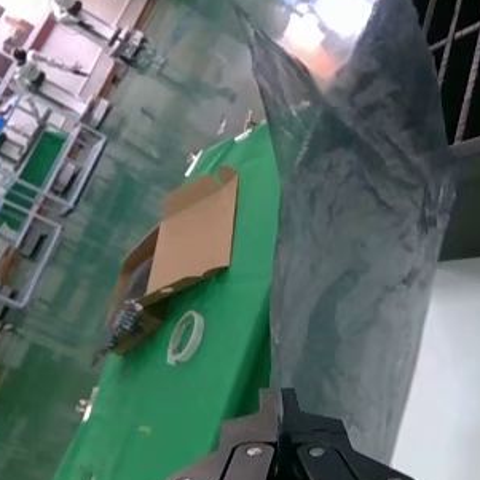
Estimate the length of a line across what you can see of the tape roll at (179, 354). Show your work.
Real span ≈ 9.5 cm
Edges: (173, 364), (198, 314)
Span in pixels = √((198 − 173)² + (364 − 314)²) = 56 px
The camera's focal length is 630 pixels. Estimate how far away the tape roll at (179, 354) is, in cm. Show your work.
Depth = focal length × real span ÷ span in pixels = 630 × 9.5 ÷ 56 = 106.9 cm
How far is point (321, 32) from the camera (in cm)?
347.5
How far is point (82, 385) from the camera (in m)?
4.034
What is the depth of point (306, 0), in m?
3.912
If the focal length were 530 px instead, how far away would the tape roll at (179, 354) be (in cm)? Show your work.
Depth = focal length × real span ÷ span in pixels = 530 × 9.5 ÷ 56 = 89.9 cm
